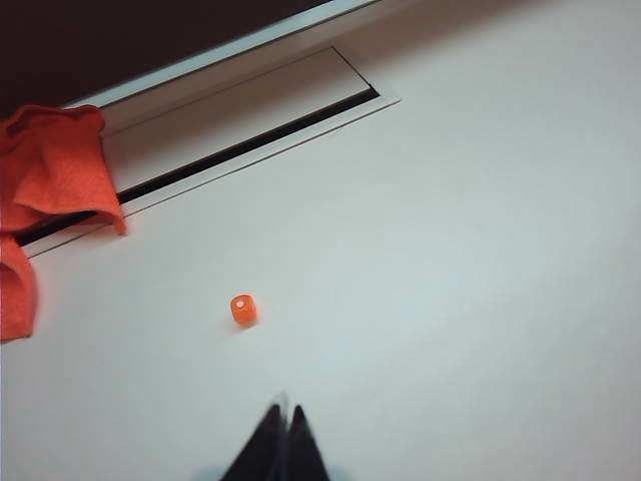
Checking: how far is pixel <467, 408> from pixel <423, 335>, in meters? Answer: 0.041
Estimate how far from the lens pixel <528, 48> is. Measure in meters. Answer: 0.372
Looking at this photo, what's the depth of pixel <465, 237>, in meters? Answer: 0.271
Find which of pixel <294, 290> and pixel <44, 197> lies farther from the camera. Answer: pixel <44, 197>
